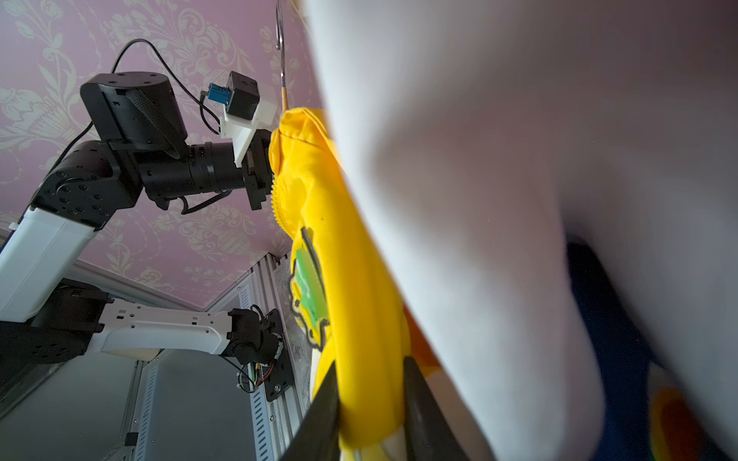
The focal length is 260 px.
Question: Let me know the depth of the point at column 145, row 65.
Answer: 50.7 cm

Question: Can you tell me which is farther away, the point at column 295, row 360 or the point at column 319, row 401?
Answer: the point at column 295, row 360

Question: Find the depth of the point at column 173, row 274.
Answer: 75.8 cm

Question: Find the distance between the point at column 177, row 444 and the camera.
Answer: 63.2 cm

